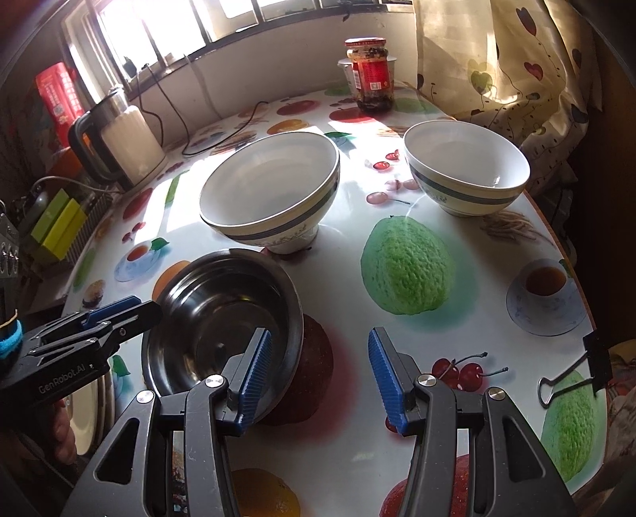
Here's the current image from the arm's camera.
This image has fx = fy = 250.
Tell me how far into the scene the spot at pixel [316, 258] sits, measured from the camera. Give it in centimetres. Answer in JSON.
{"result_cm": 20.2}
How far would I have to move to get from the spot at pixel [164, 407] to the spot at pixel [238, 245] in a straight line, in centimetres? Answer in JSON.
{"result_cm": 18.4}
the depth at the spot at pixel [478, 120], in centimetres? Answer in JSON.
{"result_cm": 35.2}
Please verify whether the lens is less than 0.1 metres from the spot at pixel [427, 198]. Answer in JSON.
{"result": false}
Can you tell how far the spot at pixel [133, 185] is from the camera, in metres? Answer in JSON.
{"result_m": 0.402}
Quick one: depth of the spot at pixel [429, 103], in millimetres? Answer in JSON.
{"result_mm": 342}
